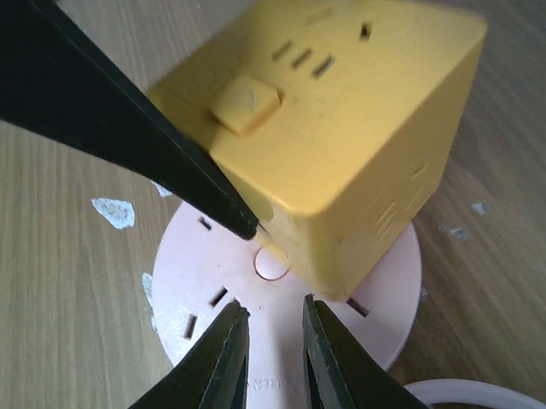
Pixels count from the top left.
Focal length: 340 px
With the camera turned upside down around its lens axis, which side of the plug at 341,128 would the socket at 205,264 be on, right or left?
right
After turning the image 90 degrees counterclockwise, is the plug at 341,128 below or above the socket at 205,264?
above
Does the socket at 205,264 fall short of being as far from the camera as the plug at 341,128?
no
A laser rangefinder at the camera fires one pulse that strikes both the plug at 341,128 and the socket at 205,264. Does the reflection off the plug at 341,128 come back earlier?
yes
